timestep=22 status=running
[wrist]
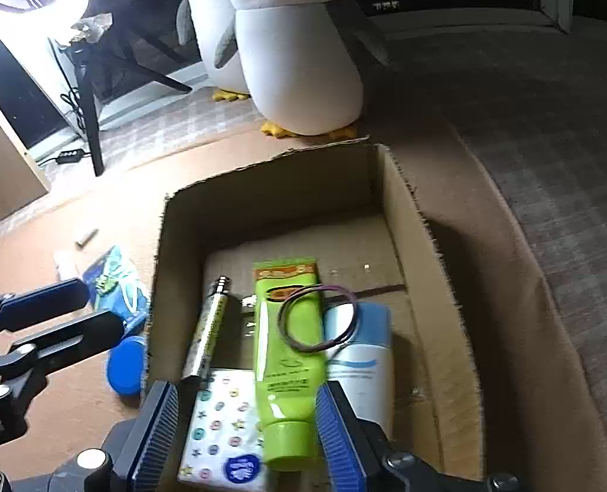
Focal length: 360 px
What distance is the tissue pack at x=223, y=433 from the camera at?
About 18.4 cm

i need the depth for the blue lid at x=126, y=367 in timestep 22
About 24.9 cm

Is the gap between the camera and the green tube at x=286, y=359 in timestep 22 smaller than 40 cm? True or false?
True

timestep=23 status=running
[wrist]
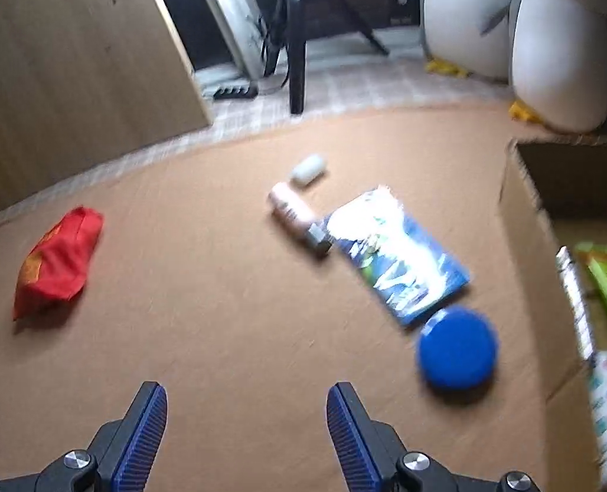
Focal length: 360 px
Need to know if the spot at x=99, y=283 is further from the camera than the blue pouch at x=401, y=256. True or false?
True

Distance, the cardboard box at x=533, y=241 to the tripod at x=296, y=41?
About 32.8 cm

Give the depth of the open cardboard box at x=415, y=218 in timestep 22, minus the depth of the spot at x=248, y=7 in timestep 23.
-20.5 cm

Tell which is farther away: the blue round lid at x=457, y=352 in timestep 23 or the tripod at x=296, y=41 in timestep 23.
The tripod

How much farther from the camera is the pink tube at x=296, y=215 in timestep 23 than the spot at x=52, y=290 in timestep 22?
11.6 cm

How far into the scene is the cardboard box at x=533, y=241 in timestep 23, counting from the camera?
About 18.9 cm

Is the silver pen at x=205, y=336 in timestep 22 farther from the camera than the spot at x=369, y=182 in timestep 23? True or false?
False

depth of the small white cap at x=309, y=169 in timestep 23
About 32.4 cm

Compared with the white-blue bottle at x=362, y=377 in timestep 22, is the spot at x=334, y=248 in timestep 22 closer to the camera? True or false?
False

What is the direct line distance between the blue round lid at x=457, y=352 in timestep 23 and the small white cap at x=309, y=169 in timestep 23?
About 20.2 cm

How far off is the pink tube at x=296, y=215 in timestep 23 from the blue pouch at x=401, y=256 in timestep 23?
About 8.4 cm

